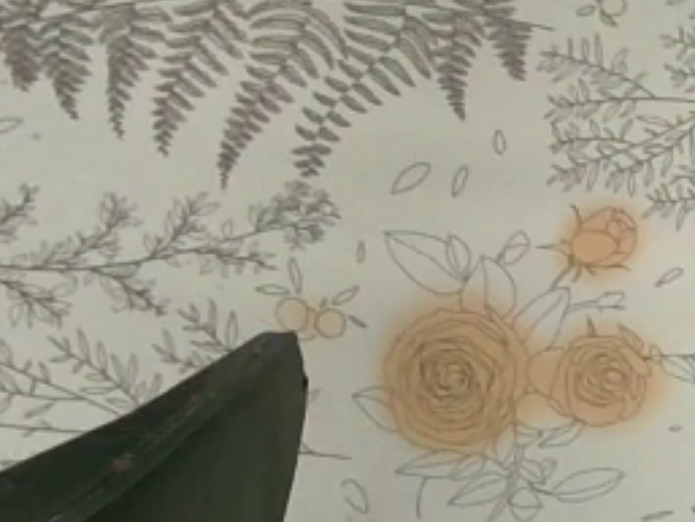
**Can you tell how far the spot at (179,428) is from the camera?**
11.0 cm

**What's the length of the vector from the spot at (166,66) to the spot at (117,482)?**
21.4 cm

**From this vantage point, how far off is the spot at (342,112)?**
29.3 cm

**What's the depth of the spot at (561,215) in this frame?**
29.0 cm

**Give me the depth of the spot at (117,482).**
9.7 cm

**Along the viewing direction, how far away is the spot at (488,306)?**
29.6 cm

